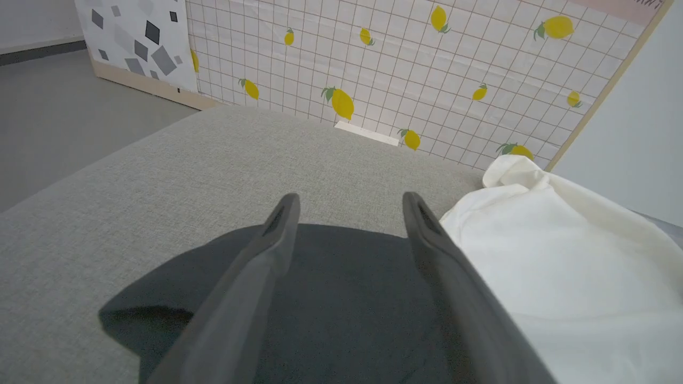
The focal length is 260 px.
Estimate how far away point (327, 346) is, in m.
0.142
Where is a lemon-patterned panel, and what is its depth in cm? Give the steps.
Location: (373, 64)
Opposite edges: (198, 84), (608, 84)
Apparent size = 608 - 198 = 410 px
Actual size: about 121.0 cm
Depth = focal length * actual size / apparent size = 260 * 121.0 / 410 = 76.7 cm
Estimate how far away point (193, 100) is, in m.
0.988
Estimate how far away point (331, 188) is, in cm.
26.0
